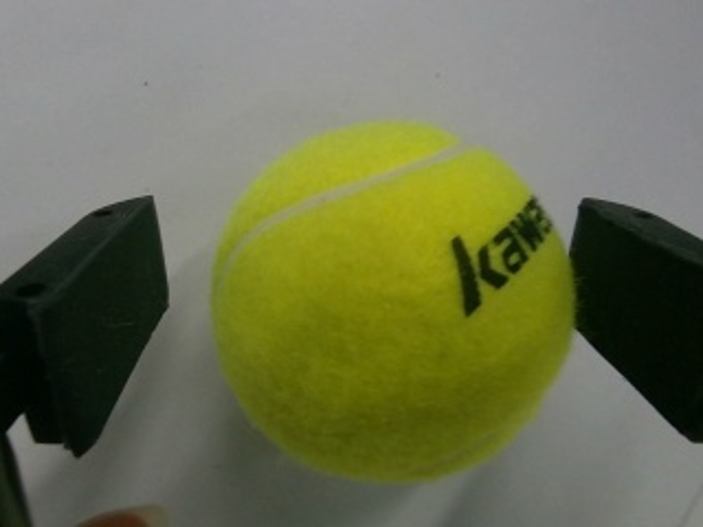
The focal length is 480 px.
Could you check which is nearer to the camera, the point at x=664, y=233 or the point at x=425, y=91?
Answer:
point at x=664, y=233
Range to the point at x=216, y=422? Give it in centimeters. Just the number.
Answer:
11.0
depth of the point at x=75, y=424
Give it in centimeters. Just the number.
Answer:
6.8
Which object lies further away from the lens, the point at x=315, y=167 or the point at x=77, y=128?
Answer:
point at x=77, y=128
